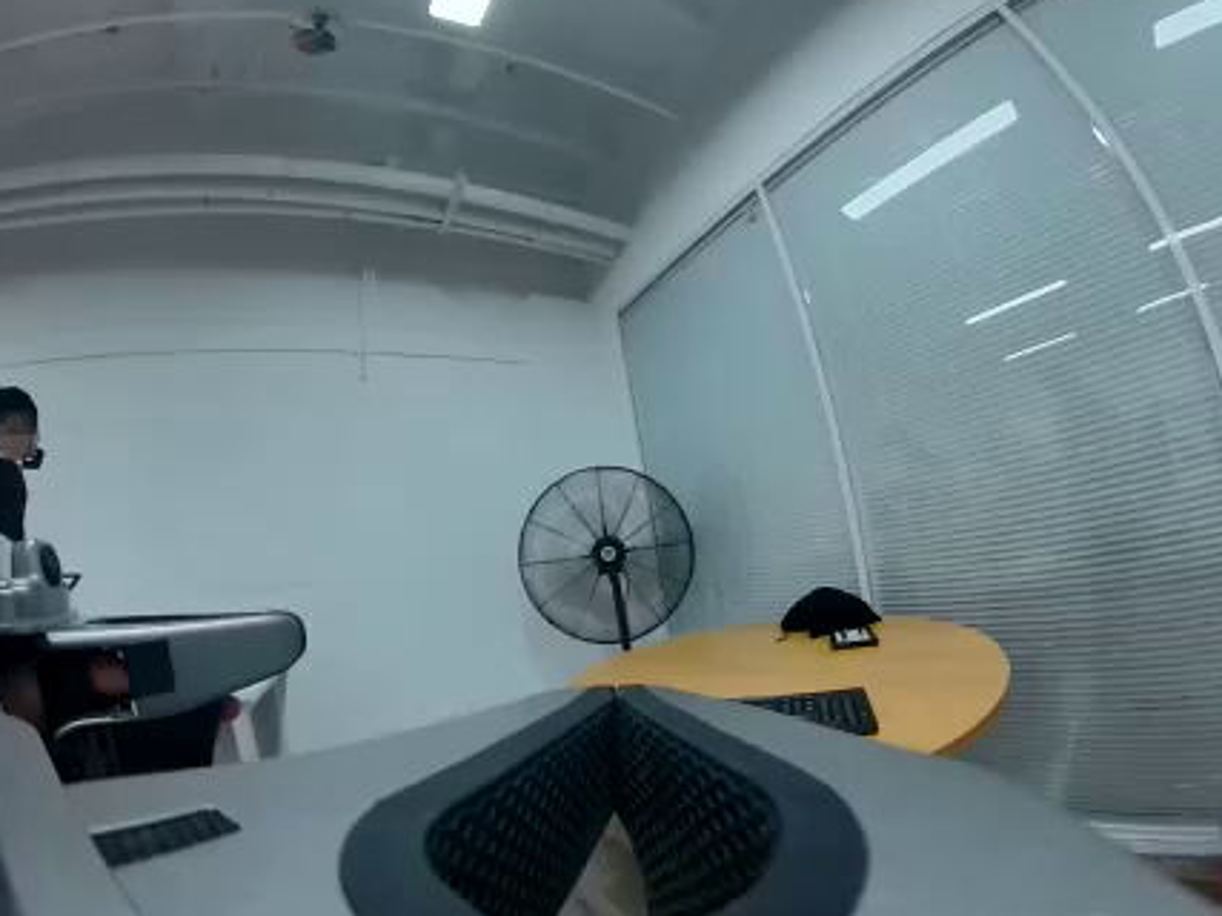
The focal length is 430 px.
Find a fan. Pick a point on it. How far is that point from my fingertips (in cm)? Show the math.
Where the fingertips would meet: at (608, 668), depth: about 10.7 cm
Fan: at (605, 542), depth: about 184.3 cm
Ahead = object depth - fingertip depth = 184.3 - 10.7 = 173.6 cm
Right of the fingertips: about -12.4 cm
Down from the fingertips: about 28.0 cm
Distance = sqrt(ahead^2 + right^2 + down^2) = sqrt(173.6^2 + (-12.4)^2 + 28.0^2) = 176.3 cm
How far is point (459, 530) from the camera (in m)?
1.898
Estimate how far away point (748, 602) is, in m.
1.694
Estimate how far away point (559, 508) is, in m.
1.876
